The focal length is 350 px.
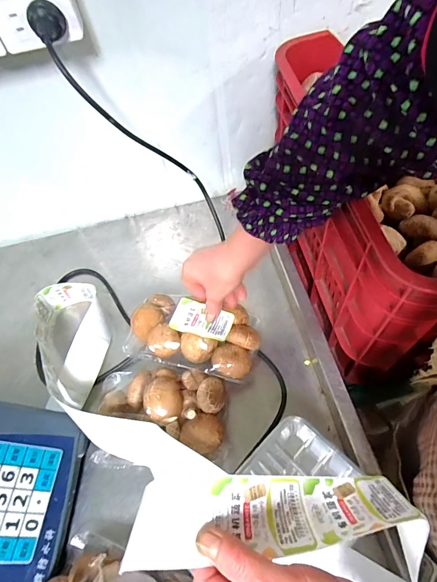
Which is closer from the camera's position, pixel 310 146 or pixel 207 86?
pixel 310 146

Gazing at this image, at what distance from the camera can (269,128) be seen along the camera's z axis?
0.56 m

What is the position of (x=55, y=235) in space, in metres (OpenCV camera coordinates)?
(-0.310, -0.106, 0.666)

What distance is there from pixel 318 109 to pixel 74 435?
1.472ft

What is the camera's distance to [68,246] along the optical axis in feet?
2.11

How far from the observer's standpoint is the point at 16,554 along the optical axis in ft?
1.21

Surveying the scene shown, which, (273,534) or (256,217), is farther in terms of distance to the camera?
(256,217)

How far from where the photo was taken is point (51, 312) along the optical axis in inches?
22.07

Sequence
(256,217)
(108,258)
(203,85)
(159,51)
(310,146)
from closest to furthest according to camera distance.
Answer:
(310,146)
(256,217)
(159,51)
(203,85)
(108,258)

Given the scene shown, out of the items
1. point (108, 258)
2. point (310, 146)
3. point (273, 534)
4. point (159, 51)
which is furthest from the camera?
point (108, 258)

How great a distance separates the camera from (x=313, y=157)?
28.9 centimetres

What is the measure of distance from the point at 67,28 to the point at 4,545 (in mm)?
555

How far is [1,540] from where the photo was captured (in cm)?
36.7

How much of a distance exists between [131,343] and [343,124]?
0.38 m

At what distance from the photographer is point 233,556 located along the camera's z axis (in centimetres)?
21.5

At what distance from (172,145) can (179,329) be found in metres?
0.30

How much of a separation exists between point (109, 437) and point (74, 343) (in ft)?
0.52

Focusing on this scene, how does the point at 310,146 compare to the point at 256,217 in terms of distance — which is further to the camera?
the point at 256,217

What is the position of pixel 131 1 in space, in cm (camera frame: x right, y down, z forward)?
(-10.0, -33.2, 40.0)

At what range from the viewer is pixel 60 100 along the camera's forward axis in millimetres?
470

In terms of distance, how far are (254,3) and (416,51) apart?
0.32 meters

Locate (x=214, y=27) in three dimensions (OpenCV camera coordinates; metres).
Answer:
(-0.005, -0.333, 0.441)

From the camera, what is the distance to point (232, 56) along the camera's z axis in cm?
47.6
